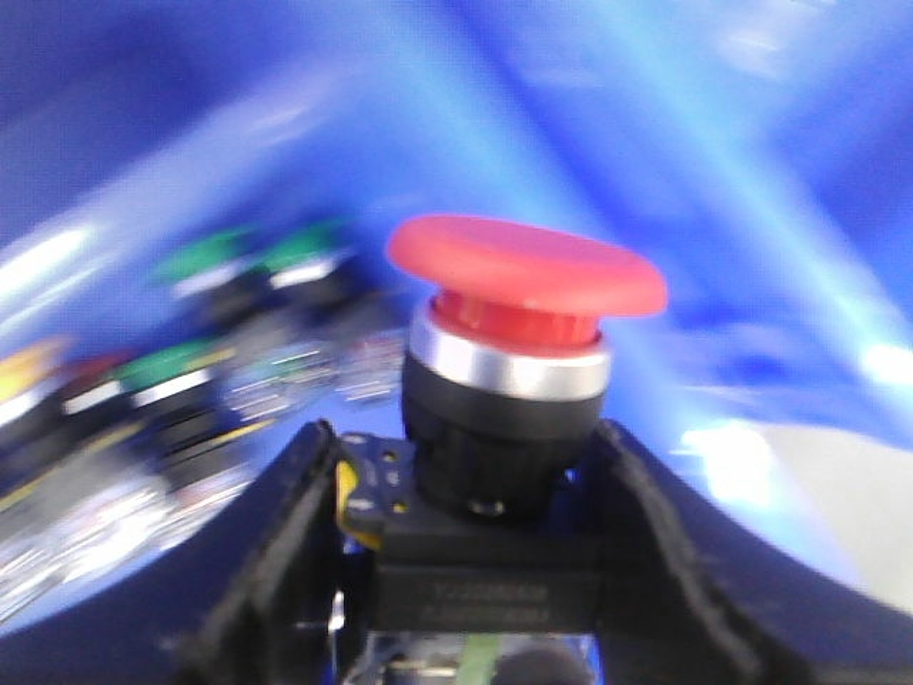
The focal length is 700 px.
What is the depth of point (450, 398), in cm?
9.2
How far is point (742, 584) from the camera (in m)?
0.07
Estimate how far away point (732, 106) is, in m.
0.36
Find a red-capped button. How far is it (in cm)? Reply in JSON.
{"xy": [521, 284], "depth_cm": 8.9}
